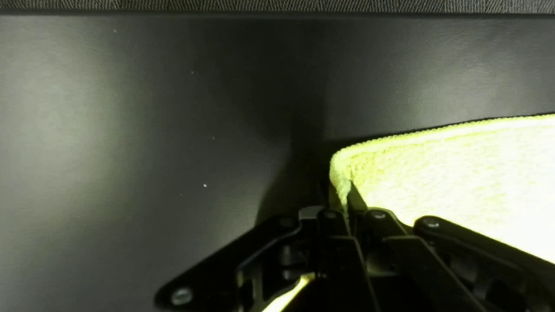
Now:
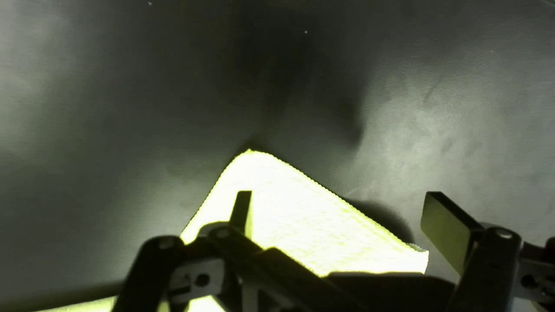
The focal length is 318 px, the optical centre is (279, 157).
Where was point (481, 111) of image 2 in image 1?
out of view
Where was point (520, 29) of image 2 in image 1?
out of view
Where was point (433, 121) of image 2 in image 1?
out of view
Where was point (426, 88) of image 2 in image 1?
out of view
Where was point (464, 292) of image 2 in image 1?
on the gripper
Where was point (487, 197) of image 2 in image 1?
out of view
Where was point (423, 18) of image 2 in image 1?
out of view
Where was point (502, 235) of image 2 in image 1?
on the gripper
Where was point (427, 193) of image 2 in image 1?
on the gripper
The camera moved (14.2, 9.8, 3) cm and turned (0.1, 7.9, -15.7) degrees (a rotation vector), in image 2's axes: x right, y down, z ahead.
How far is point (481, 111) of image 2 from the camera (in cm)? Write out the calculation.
Same point in image 1: out of view, so can't triangulate
Depth by eye ≈ 19.6 cm
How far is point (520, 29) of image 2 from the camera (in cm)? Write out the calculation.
Same point in image 1: out of view, so can't triangulate
Depth by eye ≈ 17.7 cm
